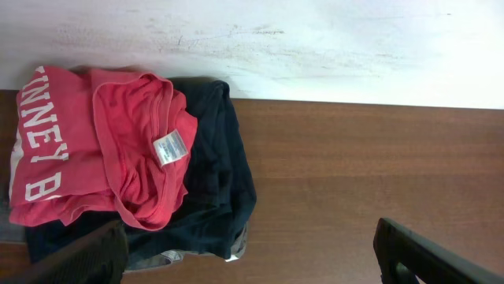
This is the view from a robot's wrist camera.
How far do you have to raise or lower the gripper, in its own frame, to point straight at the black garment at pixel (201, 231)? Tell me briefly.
You'd move 16.6 cm down.

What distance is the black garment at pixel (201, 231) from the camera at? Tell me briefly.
I'd estimate 31.7 cm.

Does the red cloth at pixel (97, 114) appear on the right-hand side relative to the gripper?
no

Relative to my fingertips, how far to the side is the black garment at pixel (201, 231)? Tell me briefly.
About 6.3 cm left.

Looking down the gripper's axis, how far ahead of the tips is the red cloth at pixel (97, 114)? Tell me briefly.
Approx. 21.1 cm.

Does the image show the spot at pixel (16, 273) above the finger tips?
No.

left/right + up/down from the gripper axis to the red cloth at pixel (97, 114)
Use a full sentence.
It's 18.3 cm left and 3.0 cm down in the gripper's frame.

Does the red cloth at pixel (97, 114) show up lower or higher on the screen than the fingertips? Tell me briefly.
The red cloth at pixel (97, 114) is higher in the image.

